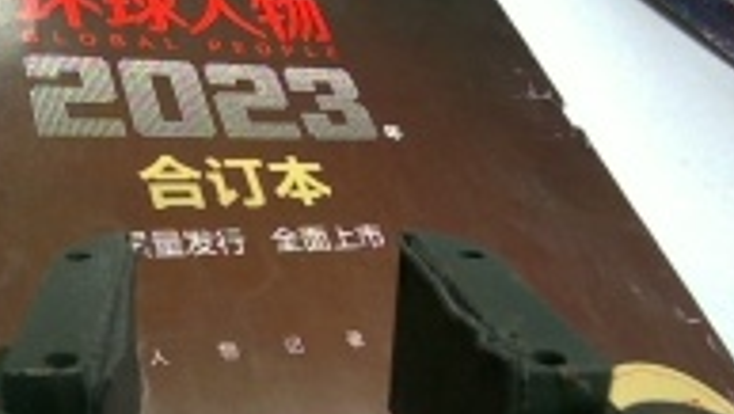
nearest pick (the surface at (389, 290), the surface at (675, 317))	the surface at (389, 290)
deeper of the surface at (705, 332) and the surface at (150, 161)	the surface at (705, 332)
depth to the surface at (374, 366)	154 mm
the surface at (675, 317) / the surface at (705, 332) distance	8 mm
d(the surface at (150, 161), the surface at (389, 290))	54 mm
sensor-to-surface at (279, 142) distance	181 mm
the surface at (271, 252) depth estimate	160 mm
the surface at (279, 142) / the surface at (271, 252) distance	31 mm
